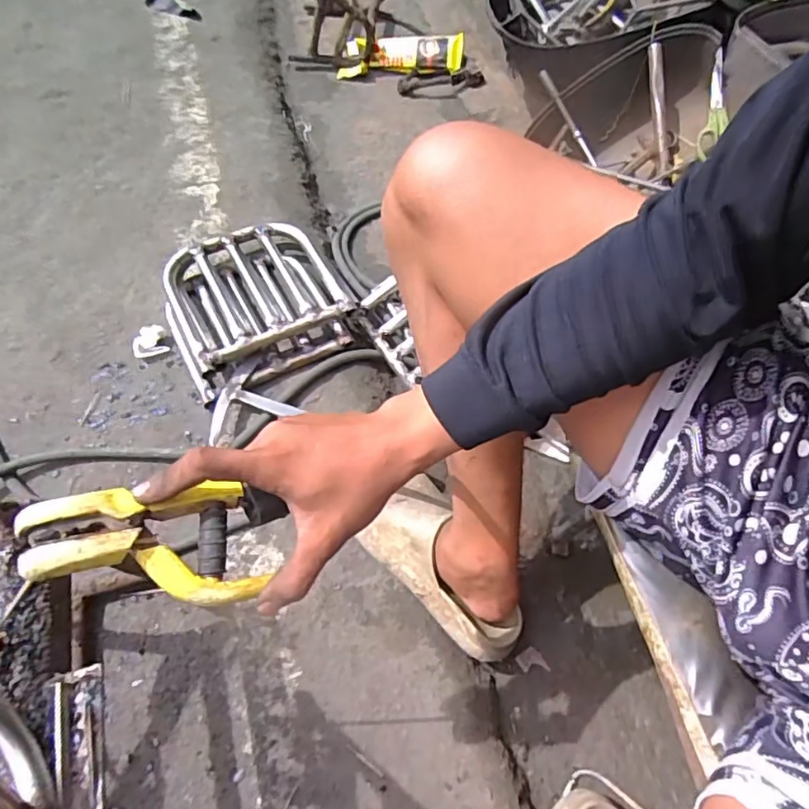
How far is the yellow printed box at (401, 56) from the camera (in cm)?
136.9
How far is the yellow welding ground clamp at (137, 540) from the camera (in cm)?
35.2
